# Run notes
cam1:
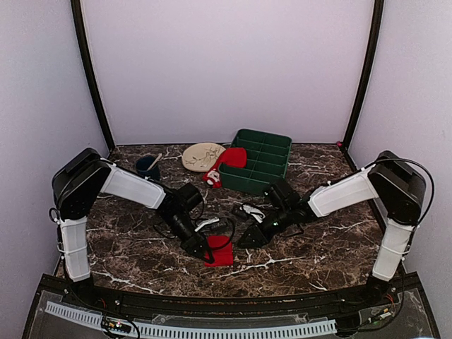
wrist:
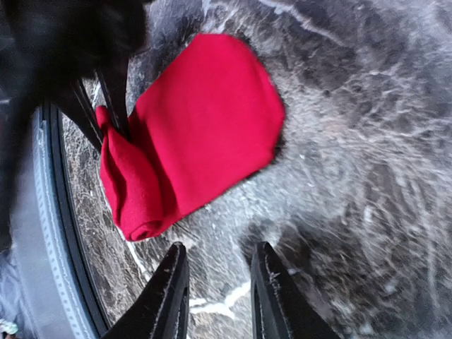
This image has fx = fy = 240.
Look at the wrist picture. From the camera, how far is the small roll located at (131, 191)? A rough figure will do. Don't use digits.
Twelve centimetres.
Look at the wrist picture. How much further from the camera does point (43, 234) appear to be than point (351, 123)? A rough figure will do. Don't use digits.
Eighteen centimetres.
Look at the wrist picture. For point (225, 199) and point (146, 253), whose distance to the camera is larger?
Point (146, 253).
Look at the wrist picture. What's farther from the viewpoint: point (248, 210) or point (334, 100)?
Point (248, 210).
